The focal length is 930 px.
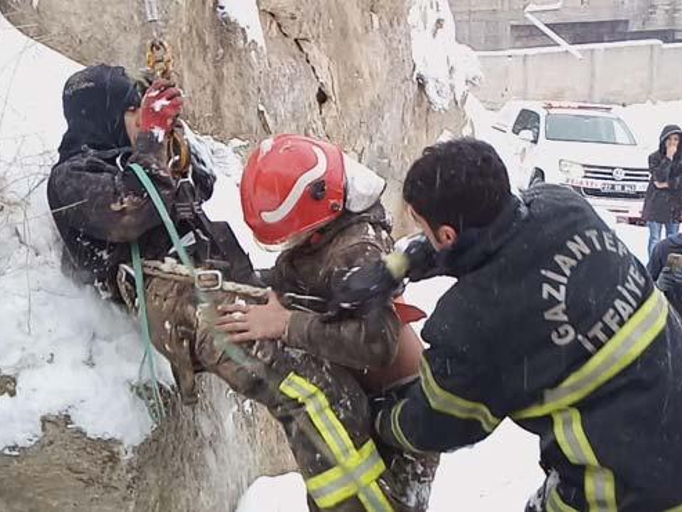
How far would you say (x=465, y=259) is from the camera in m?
2.39

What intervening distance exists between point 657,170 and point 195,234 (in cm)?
718

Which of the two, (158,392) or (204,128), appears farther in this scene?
(204,128)

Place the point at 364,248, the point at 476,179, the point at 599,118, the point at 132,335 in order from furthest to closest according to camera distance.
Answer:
the point at 599,118 > the point at 132,335 > the point at 364,248 > the point at 476,179

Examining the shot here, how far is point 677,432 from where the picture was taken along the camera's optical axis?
7.81 ft

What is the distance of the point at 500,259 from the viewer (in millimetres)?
2368

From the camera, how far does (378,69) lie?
32.6ft

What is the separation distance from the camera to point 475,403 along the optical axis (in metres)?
2.48

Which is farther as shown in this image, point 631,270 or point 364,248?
point 364,248

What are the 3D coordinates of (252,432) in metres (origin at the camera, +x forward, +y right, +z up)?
(4.38, -0.42, -0.83)

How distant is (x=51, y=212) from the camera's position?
3419mm

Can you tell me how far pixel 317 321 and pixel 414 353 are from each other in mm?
428

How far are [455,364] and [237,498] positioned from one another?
1.91 m

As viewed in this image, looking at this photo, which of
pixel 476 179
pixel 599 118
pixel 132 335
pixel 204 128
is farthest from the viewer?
pixel 599 118

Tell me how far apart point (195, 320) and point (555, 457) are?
4.37 feet

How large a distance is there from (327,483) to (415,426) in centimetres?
40

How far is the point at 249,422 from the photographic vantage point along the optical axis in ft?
14.3

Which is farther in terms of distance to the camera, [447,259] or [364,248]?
[364,248]

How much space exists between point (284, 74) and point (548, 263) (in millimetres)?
5213

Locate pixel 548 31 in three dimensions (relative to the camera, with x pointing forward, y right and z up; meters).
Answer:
(26.25, 5.87, 6.36)

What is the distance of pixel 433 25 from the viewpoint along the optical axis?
12159 millimetres

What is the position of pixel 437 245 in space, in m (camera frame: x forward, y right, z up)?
(2.49, 0.26, 0.03)

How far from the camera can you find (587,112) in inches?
576
